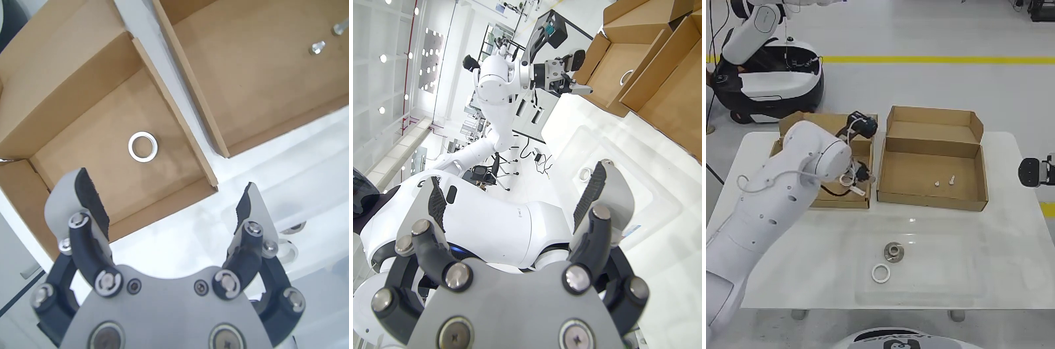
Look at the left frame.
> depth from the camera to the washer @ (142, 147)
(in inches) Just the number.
10.6
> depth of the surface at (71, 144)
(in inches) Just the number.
11.1
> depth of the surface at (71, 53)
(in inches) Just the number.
8.2
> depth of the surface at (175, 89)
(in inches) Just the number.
9.7
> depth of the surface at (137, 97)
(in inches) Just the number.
9.9
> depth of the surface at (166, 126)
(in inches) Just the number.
10.1
